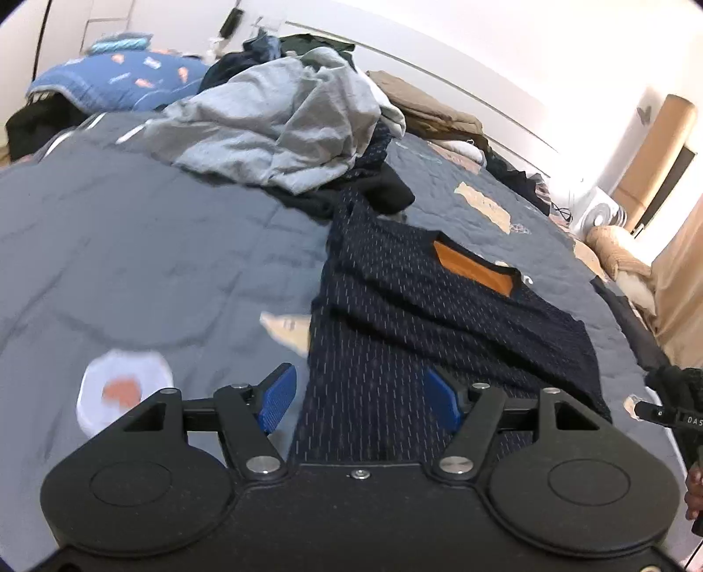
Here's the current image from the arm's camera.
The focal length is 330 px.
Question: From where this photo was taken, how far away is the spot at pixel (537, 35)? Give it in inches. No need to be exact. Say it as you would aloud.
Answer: Forty-seven inches.

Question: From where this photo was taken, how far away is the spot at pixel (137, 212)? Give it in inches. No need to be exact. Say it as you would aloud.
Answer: Eleven inches.

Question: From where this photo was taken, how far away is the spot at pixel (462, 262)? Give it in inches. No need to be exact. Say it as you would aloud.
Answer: Eighteen inches.

